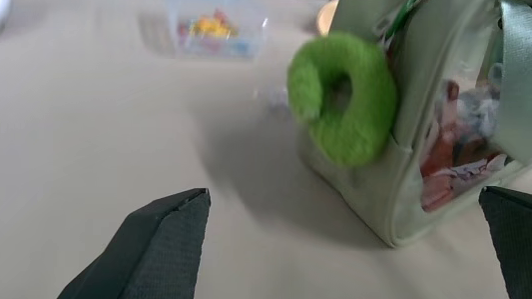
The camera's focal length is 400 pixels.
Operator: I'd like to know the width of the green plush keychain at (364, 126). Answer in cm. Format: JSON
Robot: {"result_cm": 5.3}
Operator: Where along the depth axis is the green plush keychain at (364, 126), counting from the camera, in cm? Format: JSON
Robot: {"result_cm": 19.1}
